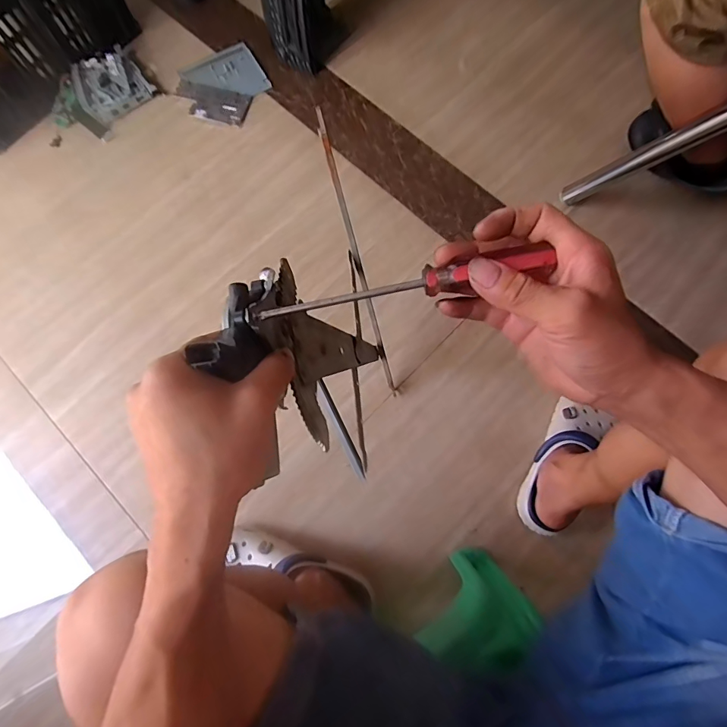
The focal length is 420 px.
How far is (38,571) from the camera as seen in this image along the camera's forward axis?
133.6 centimetres

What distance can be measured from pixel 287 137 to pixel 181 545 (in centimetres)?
93.7

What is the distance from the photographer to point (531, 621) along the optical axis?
531 mm

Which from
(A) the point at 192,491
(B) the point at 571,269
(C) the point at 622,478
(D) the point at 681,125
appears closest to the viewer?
(A) the point at 192,491

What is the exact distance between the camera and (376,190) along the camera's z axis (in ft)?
3.025

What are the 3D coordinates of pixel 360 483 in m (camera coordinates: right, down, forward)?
(-0.007, 0.232, 0.819)

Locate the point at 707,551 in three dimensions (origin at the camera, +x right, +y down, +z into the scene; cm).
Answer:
(26.3, 14.3, 32.4)

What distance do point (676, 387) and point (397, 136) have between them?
0.899 meters

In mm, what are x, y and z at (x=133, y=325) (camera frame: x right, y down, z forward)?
(-487, -80, 902)

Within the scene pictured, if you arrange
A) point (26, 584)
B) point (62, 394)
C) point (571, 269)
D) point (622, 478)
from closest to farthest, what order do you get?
point (571, 269)
point (622, 478)
point (62, 394)
point (26, 584)

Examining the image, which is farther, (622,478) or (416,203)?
(416,203)

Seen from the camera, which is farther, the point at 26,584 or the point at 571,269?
the point at 26,584

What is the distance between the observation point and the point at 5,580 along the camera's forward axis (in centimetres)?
126.3

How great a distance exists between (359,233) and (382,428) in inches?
16.27

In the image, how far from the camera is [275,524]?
75.4cm

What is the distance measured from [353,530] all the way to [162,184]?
2.820 feet

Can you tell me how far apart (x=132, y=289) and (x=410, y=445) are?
0.687 m

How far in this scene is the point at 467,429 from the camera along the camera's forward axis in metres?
0.831

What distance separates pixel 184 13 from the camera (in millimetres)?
1077

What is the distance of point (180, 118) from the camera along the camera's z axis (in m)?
0.977

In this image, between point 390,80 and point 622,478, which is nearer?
point 622,478

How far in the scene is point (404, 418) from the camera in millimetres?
849

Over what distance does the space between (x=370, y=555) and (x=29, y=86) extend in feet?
4.057
